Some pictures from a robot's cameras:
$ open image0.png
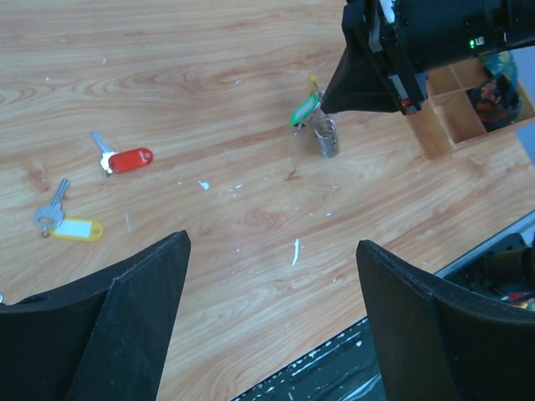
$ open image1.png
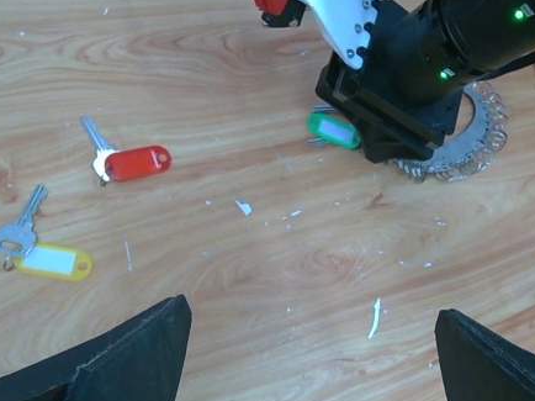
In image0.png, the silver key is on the left.
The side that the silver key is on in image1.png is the left.
